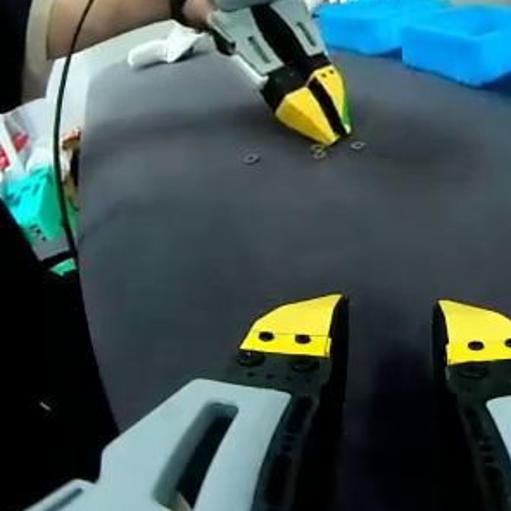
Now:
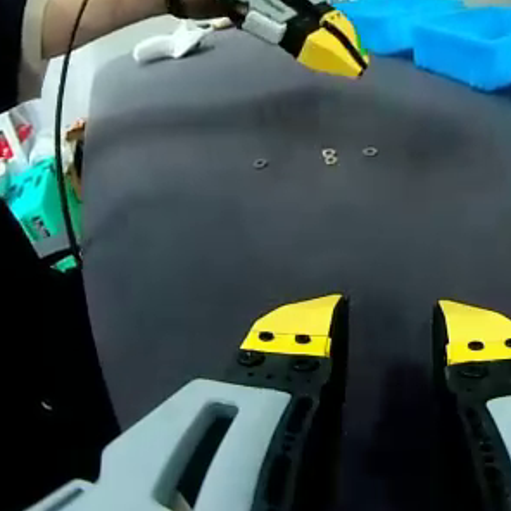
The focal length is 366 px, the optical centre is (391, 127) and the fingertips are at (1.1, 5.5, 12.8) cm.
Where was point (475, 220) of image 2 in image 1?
[463, 217]
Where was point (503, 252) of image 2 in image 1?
[490, 244]
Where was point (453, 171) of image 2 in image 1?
[442, 169]
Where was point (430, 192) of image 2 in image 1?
[418, 187]
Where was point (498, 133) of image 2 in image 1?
[485, 129]
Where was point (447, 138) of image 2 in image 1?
[436, 138]
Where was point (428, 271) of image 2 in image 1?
[417, 265]
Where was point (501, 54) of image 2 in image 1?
[487, 50]
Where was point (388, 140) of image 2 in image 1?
[378, 140]
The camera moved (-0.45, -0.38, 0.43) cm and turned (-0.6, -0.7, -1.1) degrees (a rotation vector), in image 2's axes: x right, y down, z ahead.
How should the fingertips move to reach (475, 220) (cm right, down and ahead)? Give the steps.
Match in image 1: (463, 217)
Lens distortion: small
With the camera's turn undone = (463, 217) rotated by (0.6, 0.7, 1.1) degrees = (466, 215)
Shift in x = 466 - 475 = -9 px, too small to triangulate
Depth by eye ~ 19.2 cm
Right of the camera ~ 4.6 cm
Down from the camera ~ 5.1 cm
Offset = (right, down, depth) - fingertips = (4.6, 5.1, 19.2) - (1.1, 5.5, 12.8) = (3.5, -0.4, 6.4) cm
Is that point where the fingertips would close? no
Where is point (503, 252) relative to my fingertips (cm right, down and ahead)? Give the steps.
Match in image 1: (490, 244)
Lens distortion: too large to triangulate
Depth by eye ~ 16.9 cm
Right of the camera ~ 5.6 cm
Down from the camera ~ 6.3 cm
Offset = (right, down, depth) - fingertips = (5.6, 6.3, 16.9) - (1.1, 5.5, 12.8) = (4.5, 0.8, 4.1) cm
Is that point where the fingertips would close? no
